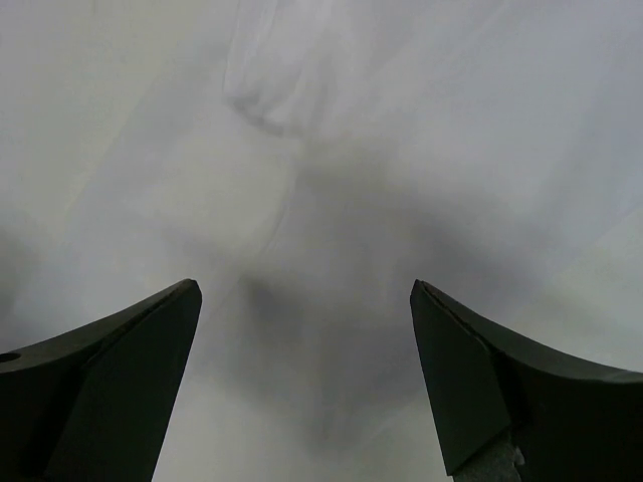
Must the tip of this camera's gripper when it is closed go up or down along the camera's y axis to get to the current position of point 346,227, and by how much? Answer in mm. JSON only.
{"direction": "up", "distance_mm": 26}

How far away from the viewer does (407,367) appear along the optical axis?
196mm

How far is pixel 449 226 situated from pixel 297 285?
0.259ft

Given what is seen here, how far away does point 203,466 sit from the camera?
236 millimetres

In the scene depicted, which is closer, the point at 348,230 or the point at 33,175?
the point at 348,230

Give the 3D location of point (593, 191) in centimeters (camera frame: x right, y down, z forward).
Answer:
(11.4, -2.3, 16.3)

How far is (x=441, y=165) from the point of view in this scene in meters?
0.174

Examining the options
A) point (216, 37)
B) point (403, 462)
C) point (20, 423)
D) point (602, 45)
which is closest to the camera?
point (20, 423)

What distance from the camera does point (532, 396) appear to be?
0.217 feet

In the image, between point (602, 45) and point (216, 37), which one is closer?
point (602, 45)

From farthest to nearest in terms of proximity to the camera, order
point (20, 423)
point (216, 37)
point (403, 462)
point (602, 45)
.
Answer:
point (403, 462), point (216, 37), point (602, 45), point (20, 423)

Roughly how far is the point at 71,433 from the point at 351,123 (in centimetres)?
15.2

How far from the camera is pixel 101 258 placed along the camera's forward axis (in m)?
0.223

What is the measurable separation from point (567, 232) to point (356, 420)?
0.137 metres

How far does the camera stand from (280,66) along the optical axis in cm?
18.1

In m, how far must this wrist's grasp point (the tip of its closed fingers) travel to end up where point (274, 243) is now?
0.055

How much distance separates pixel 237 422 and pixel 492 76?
0.715ft

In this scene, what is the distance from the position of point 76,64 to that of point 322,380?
20.9cm

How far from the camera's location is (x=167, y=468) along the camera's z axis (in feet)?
0.796

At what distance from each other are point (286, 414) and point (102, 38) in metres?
0.219

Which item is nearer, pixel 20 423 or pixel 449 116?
pixel 20 423

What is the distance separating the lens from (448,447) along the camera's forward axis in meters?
0.108

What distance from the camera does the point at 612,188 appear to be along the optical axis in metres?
0.161

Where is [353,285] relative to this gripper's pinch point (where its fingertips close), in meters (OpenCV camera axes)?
(0.022, 0.002, 0.044)

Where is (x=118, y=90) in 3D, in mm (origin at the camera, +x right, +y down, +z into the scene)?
(-105, -81, 201)

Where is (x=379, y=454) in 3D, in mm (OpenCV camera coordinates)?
(31, 111, 209)

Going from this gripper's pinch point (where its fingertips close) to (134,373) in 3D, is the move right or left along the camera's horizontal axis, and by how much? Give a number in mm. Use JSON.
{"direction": "left", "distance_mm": 41}
